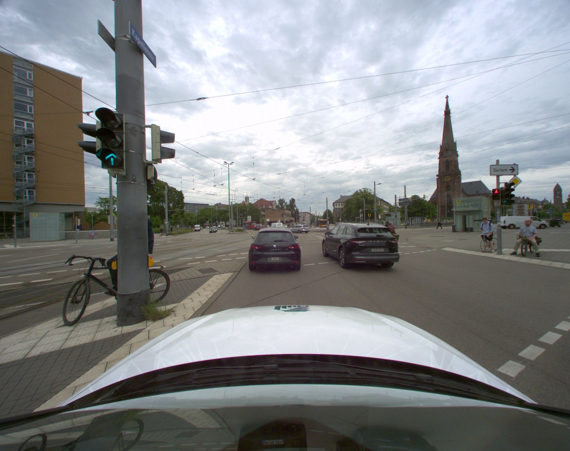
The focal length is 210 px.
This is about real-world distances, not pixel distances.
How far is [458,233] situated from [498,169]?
17.1 meters

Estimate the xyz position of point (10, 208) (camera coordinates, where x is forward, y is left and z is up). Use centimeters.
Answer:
(4432, 5791, 319)

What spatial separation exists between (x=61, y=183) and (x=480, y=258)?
73755 millimetres

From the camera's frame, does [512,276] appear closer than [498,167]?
Yes

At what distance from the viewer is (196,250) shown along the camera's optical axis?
1436 centimetres

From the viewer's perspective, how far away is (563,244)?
40.1 ft

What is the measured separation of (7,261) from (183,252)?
828cm

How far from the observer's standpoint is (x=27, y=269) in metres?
8.60

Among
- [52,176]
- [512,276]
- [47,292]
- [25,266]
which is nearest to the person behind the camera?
[47,292]

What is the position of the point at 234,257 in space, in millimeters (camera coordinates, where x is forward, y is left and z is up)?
(10423, 2636, -1582)

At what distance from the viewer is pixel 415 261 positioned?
8772 mm

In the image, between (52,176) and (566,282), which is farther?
(52,176)

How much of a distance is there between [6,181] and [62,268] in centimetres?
6118

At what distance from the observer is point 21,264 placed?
32.8ft

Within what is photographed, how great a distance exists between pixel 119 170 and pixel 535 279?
33.1 feet

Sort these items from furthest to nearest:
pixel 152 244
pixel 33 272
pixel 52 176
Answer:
pixel 52 176, pixel 152 244, pixel 33 272

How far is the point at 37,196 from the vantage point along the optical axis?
46.7 meters

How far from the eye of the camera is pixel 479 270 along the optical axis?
710 centimetres

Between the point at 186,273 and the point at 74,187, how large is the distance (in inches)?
2593

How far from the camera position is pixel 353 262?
678 centimetres

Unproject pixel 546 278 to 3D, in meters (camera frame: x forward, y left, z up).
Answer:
(6.02, -7.26, -1.51)

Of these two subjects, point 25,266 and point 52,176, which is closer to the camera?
point 25,266

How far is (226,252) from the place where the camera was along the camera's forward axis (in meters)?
12.7
